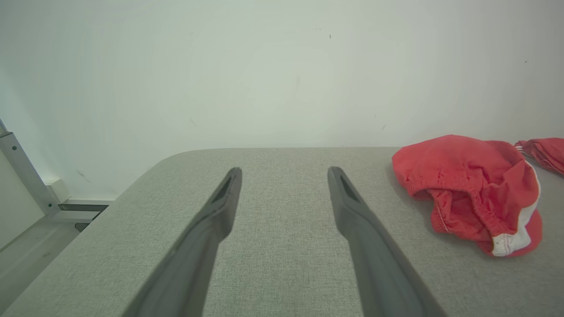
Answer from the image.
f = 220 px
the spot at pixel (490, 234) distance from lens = 8.9 inches.
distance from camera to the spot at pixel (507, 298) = 7.9 inches.
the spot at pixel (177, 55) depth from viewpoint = 23.1 inches.
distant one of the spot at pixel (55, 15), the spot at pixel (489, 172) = The spot at pixel (55, 15).
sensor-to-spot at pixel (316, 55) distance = 22.9 inches.
